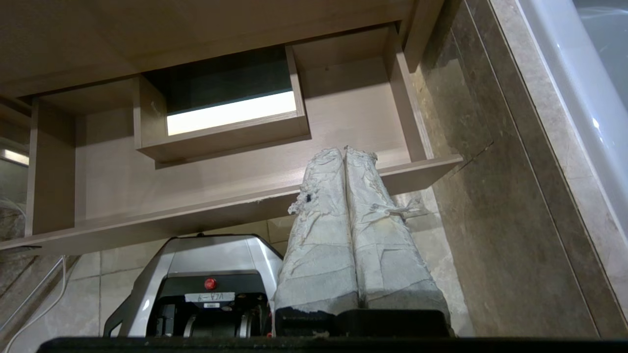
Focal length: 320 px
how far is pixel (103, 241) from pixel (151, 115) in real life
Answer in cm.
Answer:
32.5 cm
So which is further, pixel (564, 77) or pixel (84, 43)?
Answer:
pixel (84, 43)
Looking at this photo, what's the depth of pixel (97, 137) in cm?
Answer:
86.8 cm
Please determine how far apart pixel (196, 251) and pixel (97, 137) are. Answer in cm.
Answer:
43.7 cm
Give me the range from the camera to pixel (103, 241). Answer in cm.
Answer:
69.6 cm
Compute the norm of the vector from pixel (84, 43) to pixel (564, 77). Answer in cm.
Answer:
85.2 cm
